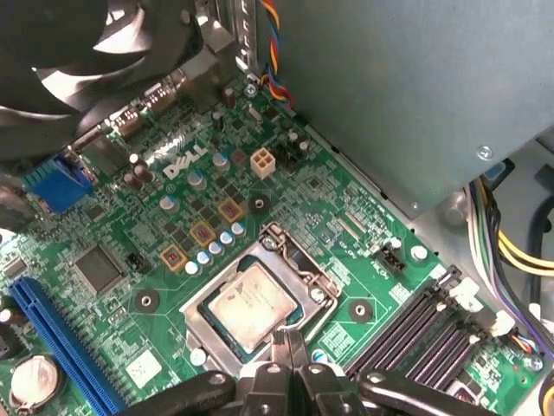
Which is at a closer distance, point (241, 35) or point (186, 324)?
point (186, 324)

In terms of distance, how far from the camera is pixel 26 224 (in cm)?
17.7

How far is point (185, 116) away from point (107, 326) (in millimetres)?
120

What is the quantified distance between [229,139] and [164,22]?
7.3 cm

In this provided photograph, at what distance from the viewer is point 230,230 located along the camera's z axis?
0.580 feet

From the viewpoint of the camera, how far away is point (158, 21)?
5.20 inches

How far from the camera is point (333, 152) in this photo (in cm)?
20.1

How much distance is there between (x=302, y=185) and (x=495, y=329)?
0.11 metres

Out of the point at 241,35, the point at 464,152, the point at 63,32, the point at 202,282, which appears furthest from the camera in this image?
the point at 241,35

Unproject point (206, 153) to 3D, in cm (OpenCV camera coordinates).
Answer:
(-4.0, -3.3, 19.3)

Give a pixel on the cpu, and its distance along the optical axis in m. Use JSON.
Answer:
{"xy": [248, 305], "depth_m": 0.164}

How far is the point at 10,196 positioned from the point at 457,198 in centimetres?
24.0

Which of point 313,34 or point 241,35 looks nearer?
point 313,34

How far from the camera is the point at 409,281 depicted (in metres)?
0.18

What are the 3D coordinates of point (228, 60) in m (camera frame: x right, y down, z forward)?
(-0.028, -0.086, 0.192)

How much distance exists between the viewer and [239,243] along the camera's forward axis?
0.582 feet

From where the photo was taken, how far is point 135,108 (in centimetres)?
19.3

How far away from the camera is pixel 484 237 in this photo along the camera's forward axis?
16.9cm
